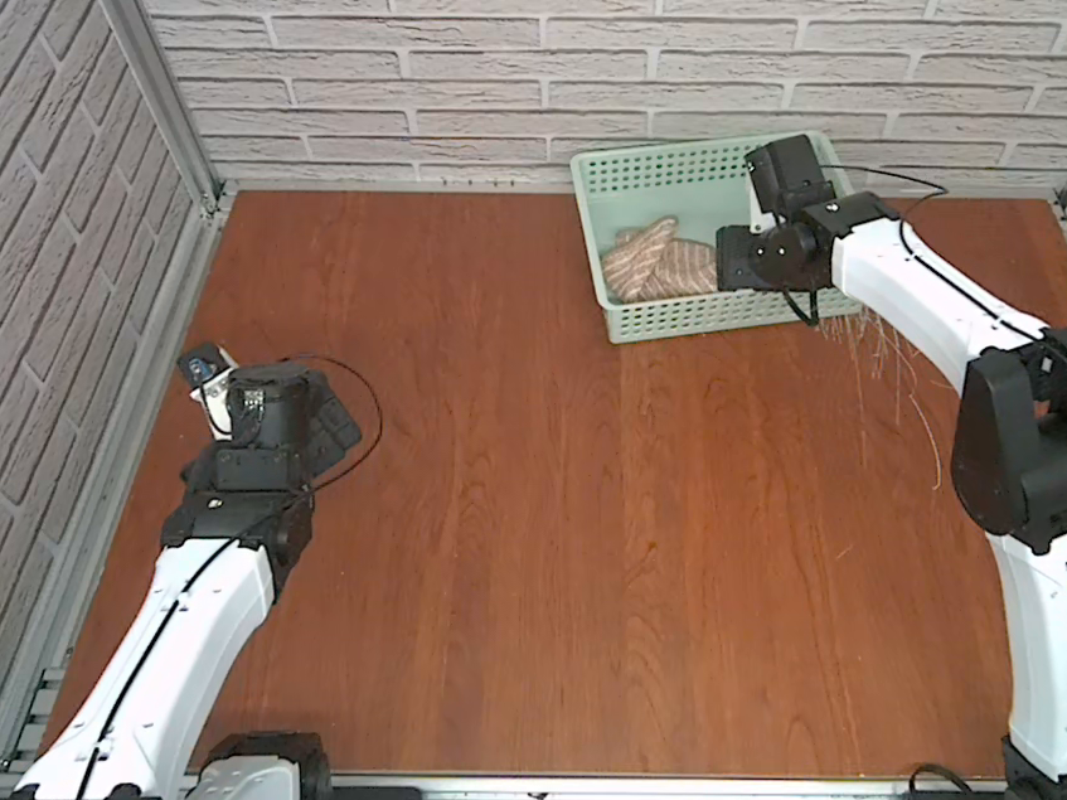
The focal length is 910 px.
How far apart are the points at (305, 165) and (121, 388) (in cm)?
36.8
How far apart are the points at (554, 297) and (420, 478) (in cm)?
27.9
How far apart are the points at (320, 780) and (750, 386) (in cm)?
58.4
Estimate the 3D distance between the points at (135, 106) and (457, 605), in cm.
70.1
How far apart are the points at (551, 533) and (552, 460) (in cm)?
8.3
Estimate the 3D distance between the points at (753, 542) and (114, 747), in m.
0.625
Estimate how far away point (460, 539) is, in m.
0.928
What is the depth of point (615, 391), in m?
1.038
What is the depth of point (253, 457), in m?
0.648
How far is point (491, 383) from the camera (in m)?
1.047
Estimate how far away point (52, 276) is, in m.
0.923
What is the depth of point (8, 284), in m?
0.852
